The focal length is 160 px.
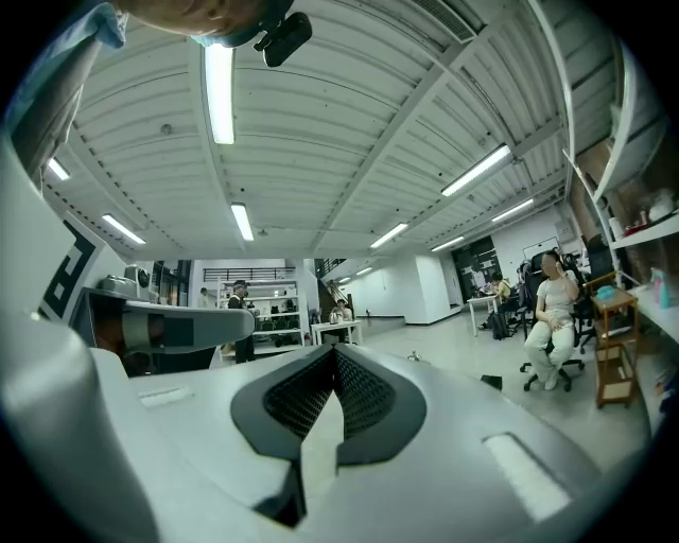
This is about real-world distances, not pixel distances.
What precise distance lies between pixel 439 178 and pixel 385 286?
4755 mm

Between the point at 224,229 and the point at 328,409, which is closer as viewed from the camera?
the point at 328,409

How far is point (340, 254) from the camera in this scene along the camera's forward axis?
17.003 feet

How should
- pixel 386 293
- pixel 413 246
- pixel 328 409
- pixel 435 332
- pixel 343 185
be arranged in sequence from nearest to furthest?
pixel 328 409 < pixel 343 185 < pixel 435 332 < pixel 413 246 < pixel 386 293

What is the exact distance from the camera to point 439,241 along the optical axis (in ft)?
16.397

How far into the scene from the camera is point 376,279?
6.906m

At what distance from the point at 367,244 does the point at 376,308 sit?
3237 mm

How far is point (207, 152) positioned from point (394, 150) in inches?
86.12

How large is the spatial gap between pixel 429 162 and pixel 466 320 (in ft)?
14.409

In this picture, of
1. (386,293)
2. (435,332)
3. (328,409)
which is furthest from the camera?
(386,293)

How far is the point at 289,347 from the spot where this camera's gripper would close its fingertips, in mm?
4116

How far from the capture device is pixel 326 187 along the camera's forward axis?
7.888 feet

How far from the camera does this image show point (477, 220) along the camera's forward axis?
3.670 meters

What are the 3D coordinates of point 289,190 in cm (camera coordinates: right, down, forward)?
(-75.9, -121.9, 235.0)

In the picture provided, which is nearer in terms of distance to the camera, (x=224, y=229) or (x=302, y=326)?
(x=224, y=229)

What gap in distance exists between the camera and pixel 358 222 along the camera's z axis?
11.848 ft

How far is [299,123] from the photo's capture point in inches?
52.65

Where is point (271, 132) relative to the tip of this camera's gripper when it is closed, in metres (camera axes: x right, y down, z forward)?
(-0.709, -1.524, 1.259)

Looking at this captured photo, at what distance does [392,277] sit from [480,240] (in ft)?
11.809

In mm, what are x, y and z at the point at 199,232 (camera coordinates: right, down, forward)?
(-3070, -772, 2917)

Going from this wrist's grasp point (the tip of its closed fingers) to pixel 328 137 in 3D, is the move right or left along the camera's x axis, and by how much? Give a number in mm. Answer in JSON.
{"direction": "left", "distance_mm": 93}

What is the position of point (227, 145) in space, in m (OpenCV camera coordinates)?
(-1.255, -1.395, 1.364)

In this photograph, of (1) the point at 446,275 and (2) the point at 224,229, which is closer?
(2) the point at 224,229

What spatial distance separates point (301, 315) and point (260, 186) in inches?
122.69

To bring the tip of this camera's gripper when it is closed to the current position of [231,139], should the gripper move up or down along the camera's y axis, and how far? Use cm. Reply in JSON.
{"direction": "up", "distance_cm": 119.6}

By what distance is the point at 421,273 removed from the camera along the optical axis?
505.2cm

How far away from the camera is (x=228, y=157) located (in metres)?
1.522
